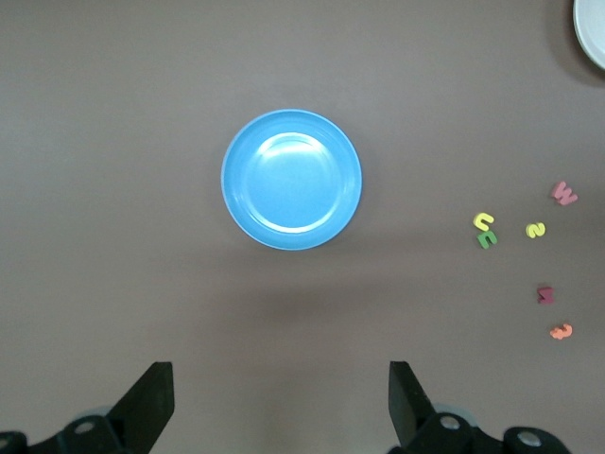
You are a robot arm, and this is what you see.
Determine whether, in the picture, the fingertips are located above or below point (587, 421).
above

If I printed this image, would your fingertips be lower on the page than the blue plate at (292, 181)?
yes

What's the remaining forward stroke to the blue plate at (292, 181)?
14.9 inches

